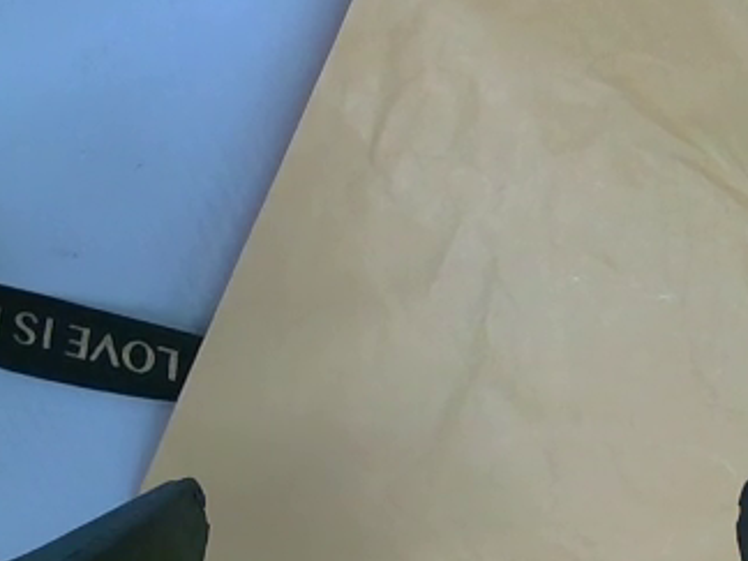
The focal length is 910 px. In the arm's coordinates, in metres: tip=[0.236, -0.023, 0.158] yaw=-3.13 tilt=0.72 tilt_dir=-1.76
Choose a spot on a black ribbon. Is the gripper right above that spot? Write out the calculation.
Black ribbon: at (19, 331)
Going straight down, the gripper lands at: (396, 373)
Gap right in the image ≈ -0.112 m
Gap up in the image ≈ 0.015 m
Image right, in the arm's axes = (cos(yaw), sin(yaw)) = (cos(-3.13), sin(-3.13)) = (-1.000, -0.012)
Image up, in the arm's axes = (-sin(yaw), cos(yaw)) = (0.012, -1.000)
Move = gap right × image right + gap up × image up = -0.112 × (-1.000, -0.012) + 0.015 × (0.012, -1.000) = (0.112, -0.014) m
Target = tip + move = (0.236, -0.023) + (0.112, -0.014) = (0.348, -0.037) m
Length of the move = √(0.112² + (-0.014)²) = 0.113 m
Lined up (within 0.02 m)? 0.113 ≥ 0.02, so no
